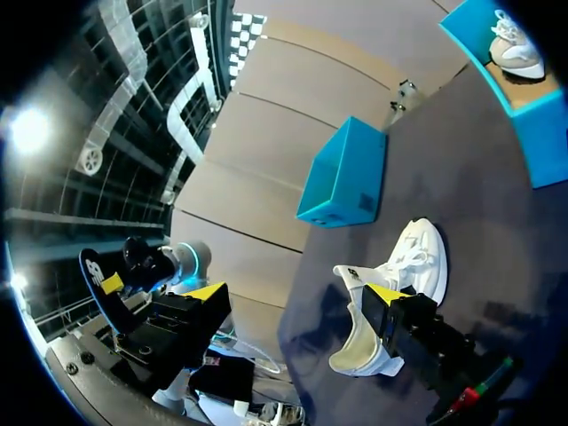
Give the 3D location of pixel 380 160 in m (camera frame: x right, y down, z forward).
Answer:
(0.250, -0.173, 0.499)

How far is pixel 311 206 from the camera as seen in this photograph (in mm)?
817

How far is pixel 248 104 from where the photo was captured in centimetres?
172.3

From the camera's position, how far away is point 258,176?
1919mm

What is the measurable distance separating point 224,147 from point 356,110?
5.079 ft

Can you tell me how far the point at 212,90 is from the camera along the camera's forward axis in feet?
15.89

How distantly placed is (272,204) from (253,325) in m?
1.39

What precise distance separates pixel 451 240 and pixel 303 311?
2.094 ft

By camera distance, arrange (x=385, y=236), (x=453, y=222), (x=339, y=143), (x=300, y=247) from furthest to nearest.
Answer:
(x=300, y=247), (x=339, y=143), (x=385, y=236), (x=453, y=222)

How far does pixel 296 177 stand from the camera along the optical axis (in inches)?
78.14

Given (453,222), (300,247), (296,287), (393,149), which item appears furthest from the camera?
(300,247)

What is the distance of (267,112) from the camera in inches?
70.10

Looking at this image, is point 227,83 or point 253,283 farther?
point 227,83

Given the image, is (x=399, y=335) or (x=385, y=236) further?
(x=385, y=236)

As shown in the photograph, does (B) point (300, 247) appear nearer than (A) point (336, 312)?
No

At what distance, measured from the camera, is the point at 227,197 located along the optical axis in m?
1.74

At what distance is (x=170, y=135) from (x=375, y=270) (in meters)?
6.52

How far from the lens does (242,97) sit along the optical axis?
66.46 inches

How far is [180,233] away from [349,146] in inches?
69.69

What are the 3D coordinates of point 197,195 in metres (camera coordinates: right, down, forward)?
(-0.969, -0.221, 1.638)

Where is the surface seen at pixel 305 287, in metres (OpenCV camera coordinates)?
(0.041, 0.307, 0.794)

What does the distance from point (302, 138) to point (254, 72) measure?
3.218 feet

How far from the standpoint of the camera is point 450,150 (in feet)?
0.85
